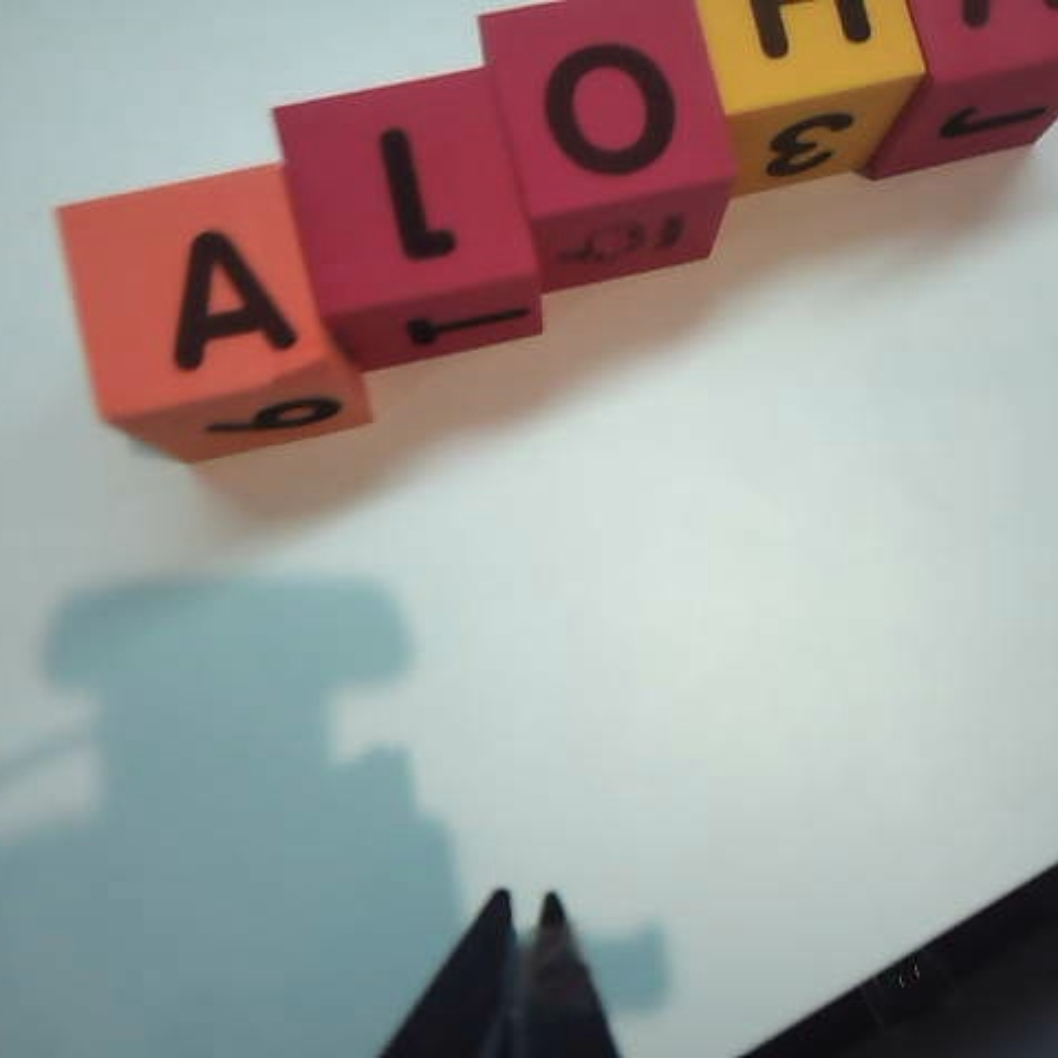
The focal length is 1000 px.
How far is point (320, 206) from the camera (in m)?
0.226
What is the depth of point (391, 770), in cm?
26.3
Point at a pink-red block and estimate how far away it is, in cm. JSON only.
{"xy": [1010, 65], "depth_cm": 23.6}
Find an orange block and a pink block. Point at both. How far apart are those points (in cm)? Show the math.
Orange block: at (212, 353), depth ≈ 22.1 cm
Pink block: at (605, 87), depth ≈ 23.1 cm
Gap across the image ≈ 10.7 cm
Depth gap = 23.1 − 22.1 = 1.0 cm
Total distance = √(gap across the image² + depth gap²) = √(10.7² + 1.0²) = 10.7 cm
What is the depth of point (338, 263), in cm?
22.5
